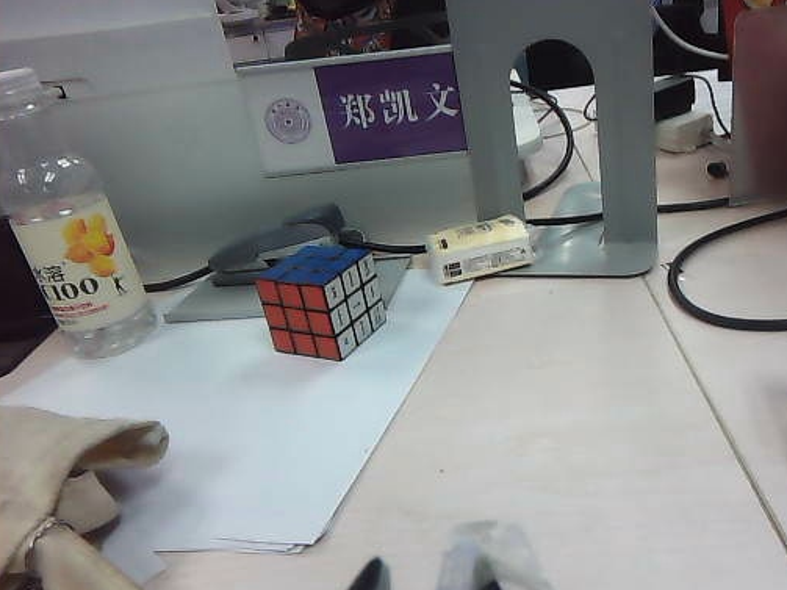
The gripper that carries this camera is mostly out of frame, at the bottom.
side offset from the gripper to the white paper sheet at (274, 434) (centimeters; use signs: + is right) = -12.3
